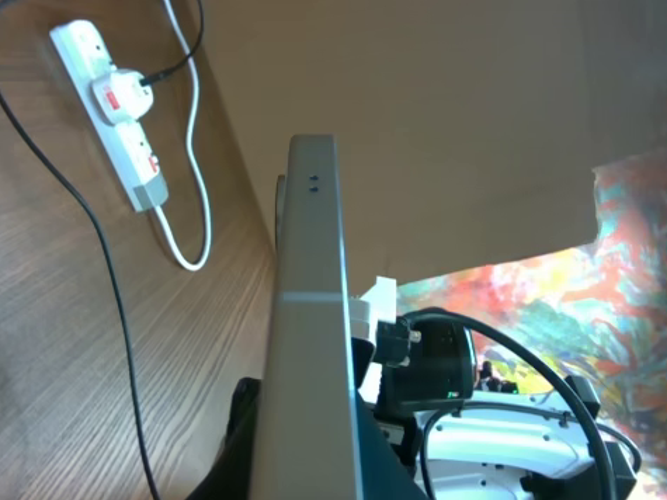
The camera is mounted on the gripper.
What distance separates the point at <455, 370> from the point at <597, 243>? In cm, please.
My estimate is 243.2 centimeters.
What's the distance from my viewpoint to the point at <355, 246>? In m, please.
The camera is 0.973 meters from the point at <355, 246>.
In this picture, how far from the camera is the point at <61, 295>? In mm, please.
Looks like 375 millimeters.
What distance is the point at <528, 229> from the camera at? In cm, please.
It's 93.1 centimeters away.
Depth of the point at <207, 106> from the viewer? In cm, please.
It's 78.8 centimeters away.
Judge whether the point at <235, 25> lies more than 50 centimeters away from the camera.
yes
